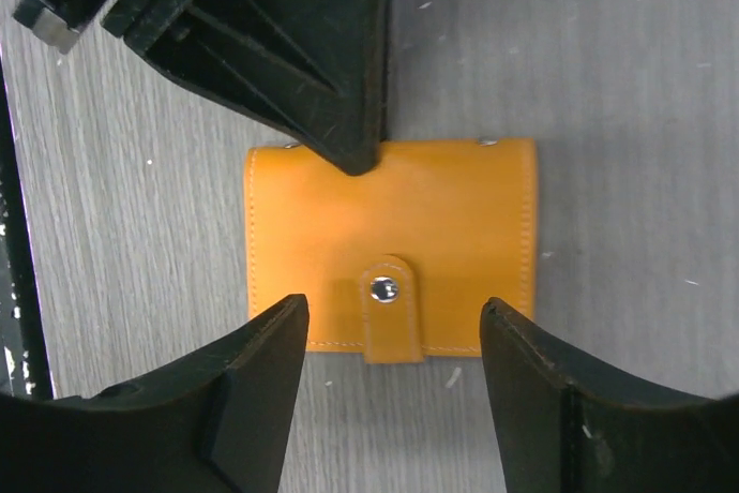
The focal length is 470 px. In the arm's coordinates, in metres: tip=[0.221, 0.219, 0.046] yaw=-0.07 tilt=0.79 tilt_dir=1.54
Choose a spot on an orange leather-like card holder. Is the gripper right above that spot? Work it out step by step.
Orange leather-like card holder: at (403, 242)
Spot straight below the gripper: (392, 296)
Error right in the image: about 0.004 m
Error up in the image: about 0.018 m
Image right, in the arm's axes = (cos(yaw), sin(yaw)) = (cos(-0.07), sin(-0.07)) = (0.998, -0.070)
Image up, in the arm's axes = (-sin(yaw), cos(yaw)) = (0.070, 0.998)
Move = error right * image right + error up * image up = 0.004 * (0.998, -0.070) + 0.018 * (0.070, 0.998) = (0.005, 0.018) m
Goal = tip + move = (0.221, 0.219) + (0.005, 0.018) = (0.226, 0.237) m
Distance to move = sqrt(0.005^2 + 0.018^2) = 0.019 m
Lined up (within 0.02 m)? 0.019 < 0.02, so yes
